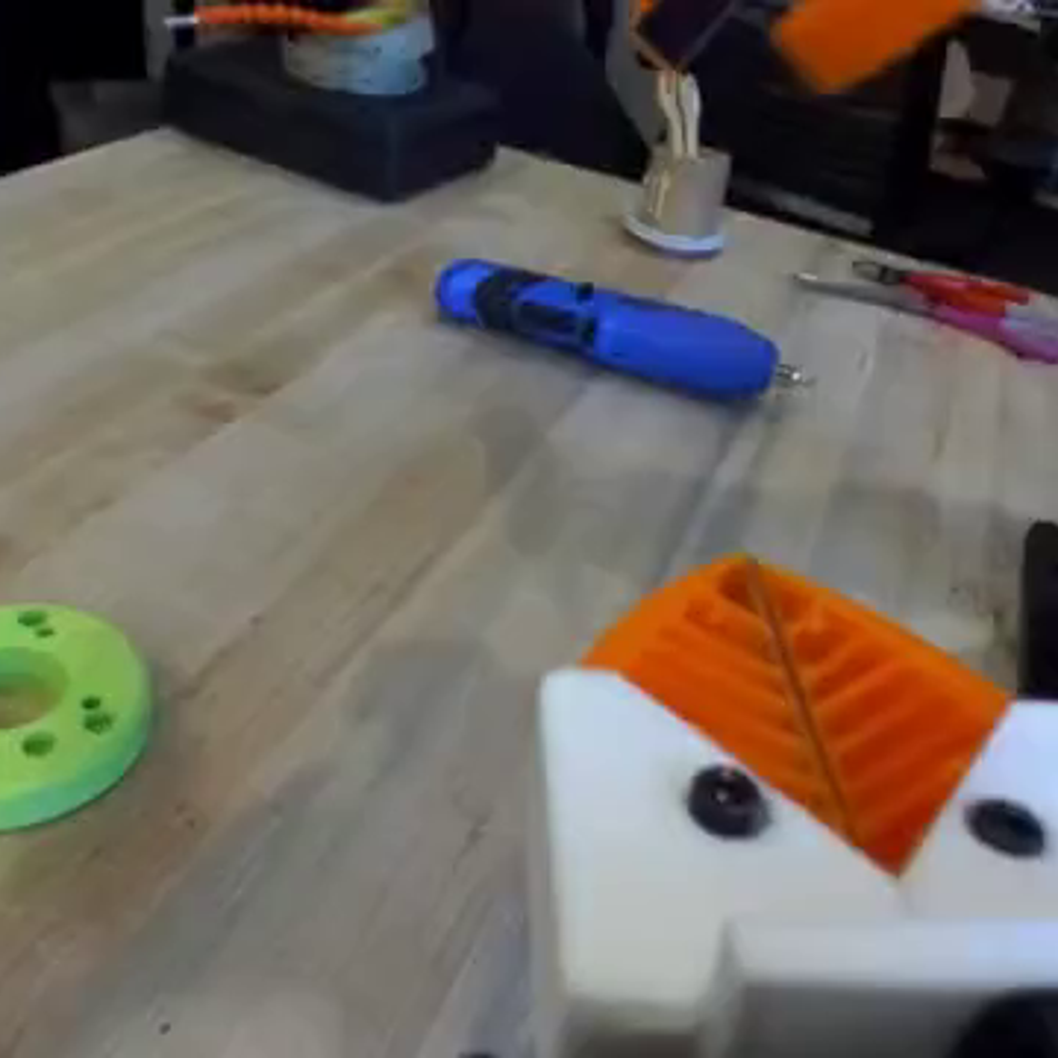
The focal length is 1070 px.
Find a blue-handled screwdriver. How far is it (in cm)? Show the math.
Location: (609, 324)
Opposite edges: (436, 279), (778, 377)
Span in the image = √((778 − 436)² + (377 − 279)²) = 356 px
Physical span ≈ 20.9 cm
Depth = focal length × physical span / span in the image = 1070 × 20.9 / 356 = 62.8 cm
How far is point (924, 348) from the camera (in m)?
0.734
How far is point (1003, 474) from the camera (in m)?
0.604
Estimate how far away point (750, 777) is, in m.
0.116
